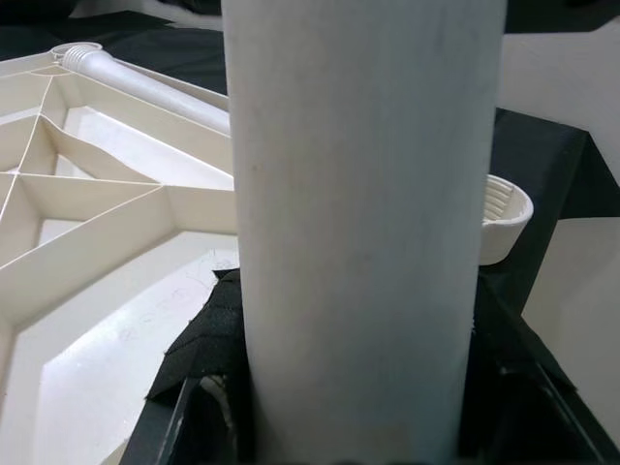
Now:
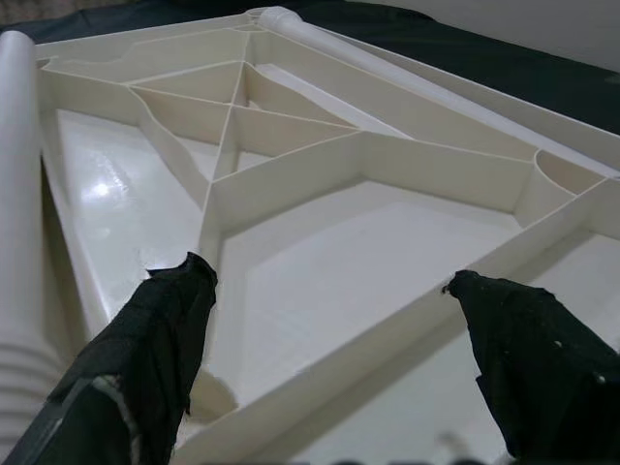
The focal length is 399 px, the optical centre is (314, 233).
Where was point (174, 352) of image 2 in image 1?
on the gripper
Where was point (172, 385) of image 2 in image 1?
on the gripper
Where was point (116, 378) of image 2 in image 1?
on the gripper
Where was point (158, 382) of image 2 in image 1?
on the gripper
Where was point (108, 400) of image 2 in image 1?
on the gripper
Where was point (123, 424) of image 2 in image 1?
on the gripper
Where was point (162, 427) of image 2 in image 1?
on the gripper
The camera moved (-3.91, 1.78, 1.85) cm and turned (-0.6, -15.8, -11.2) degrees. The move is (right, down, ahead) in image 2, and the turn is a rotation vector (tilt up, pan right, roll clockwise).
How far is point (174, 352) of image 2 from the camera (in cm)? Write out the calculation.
Same point in image 1: it moves with the camera, so can't triangulate
Depth ≈ 7.5 cm
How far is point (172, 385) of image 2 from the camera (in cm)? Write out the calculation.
Same point in image 1: it moves with the camera, so can't triangulate
Depth ≈ 7.5 cm
